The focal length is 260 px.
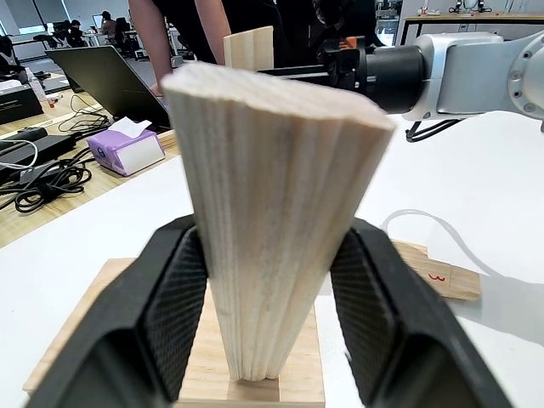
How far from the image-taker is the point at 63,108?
0.992 m

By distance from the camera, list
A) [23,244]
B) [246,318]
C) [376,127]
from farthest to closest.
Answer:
1. [23,244]
2. [246,318]
3. [376,127]

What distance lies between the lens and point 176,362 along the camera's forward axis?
0.065 meters

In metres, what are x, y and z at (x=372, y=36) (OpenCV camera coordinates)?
(0.077, -0.132, 0.195)

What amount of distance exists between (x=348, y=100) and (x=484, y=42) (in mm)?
191

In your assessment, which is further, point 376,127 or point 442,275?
point 442,275

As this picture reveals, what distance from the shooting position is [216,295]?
3.79 inches

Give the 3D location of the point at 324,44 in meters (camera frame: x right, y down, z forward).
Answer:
(0.039, -0.123, 0.190)

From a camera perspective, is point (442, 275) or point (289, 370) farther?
point (442, 275)

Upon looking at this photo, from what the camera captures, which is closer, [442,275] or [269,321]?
[269,321]

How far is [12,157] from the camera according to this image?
574 millimetres

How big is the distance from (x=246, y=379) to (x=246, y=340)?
0.168 feet

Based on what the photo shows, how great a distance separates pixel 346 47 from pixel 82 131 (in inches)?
32.21

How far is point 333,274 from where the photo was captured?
85 millimetres

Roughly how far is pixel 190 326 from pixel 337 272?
4.6 centimetres

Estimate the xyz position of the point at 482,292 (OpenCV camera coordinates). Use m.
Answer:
(0.220, 0.085, 0.268)

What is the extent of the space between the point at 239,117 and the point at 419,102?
197 millimetres

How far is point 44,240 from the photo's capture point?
0.374 metres

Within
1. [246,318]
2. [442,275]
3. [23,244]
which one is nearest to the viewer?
[246,318]

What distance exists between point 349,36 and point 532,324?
0.304 metres

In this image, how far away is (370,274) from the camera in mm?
61

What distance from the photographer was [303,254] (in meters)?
0.073

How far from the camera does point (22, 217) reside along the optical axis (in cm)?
43.3
